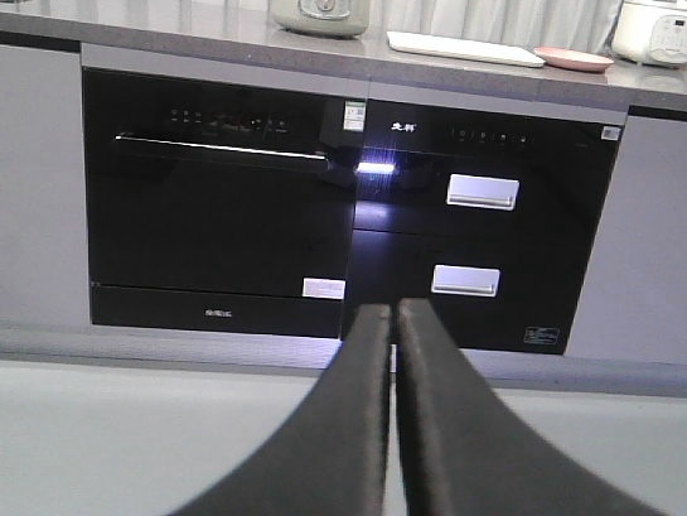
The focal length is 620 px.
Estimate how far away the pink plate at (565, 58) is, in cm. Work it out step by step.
Physical span ≈ 17.7 cm
Endpoints: (535, 53), (608, 66)
Span in pixels = √((608 - 535)² + (66 - 53)²) = 74 px
Depth = focal length × physical span / span in pixels = 620 × 17.7 / 74 = 148.3 cm
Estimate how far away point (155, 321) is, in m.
1.496
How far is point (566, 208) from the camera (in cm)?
147.4
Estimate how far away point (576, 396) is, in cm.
164.4
